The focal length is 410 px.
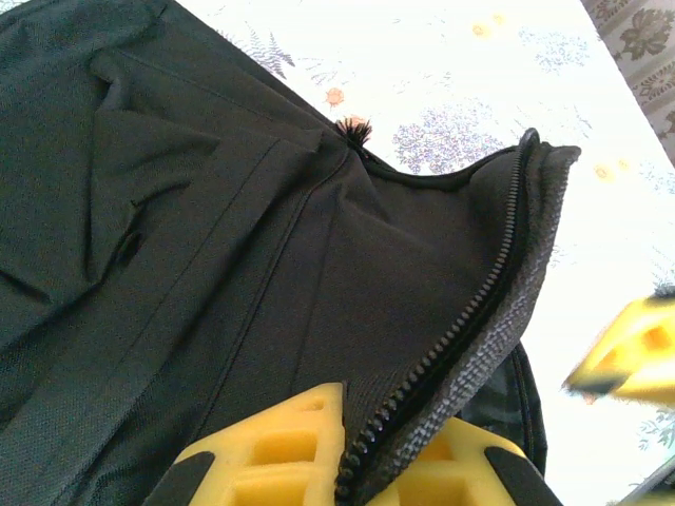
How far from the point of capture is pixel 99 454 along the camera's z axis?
197 millimetres

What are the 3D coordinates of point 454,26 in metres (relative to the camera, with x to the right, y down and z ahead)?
(0.139, -0.279, 0.500)

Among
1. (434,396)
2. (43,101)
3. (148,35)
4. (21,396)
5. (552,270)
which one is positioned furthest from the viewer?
(552,270)

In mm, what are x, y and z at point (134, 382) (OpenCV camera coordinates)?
(-102, 64, 202)

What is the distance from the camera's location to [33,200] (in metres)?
0.22

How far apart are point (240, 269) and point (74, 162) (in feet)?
0.37

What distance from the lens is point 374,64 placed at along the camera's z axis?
446 mm

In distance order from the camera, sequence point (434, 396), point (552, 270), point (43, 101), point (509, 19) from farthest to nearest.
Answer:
point (509, 19) > point (552, 270) > point (43, 101) > point (434, 396)

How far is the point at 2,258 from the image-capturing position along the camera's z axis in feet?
0.70

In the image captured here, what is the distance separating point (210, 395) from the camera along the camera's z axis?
0.22 metres

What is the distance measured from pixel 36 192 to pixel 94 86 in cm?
7.5

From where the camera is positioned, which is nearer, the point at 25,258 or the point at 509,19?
the point at 25,258

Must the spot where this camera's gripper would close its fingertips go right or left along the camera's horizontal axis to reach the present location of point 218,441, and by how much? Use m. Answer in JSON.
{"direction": "left", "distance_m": 0.022}

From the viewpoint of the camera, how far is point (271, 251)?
0.26 m

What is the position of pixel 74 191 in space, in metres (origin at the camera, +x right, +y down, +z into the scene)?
(-0.150, -0.035, 0.229)

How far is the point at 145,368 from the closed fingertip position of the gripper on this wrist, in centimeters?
15.3

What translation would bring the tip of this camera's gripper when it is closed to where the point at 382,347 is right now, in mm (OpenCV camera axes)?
(22, 20, 144)

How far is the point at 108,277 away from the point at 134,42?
15.6 centimetres

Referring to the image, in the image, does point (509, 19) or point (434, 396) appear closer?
point (434, 396)

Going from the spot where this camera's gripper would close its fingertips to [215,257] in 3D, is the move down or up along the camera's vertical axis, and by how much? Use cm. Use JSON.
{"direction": "up", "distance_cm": 3.2}

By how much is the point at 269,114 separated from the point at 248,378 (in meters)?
0.17

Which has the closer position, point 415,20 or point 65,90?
point 65,90

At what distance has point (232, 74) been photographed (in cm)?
27.9

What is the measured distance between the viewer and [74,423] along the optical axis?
189mm

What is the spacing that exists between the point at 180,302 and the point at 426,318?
13.8cm

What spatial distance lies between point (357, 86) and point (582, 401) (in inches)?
15.57

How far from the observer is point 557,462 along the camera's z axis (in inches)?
15.09
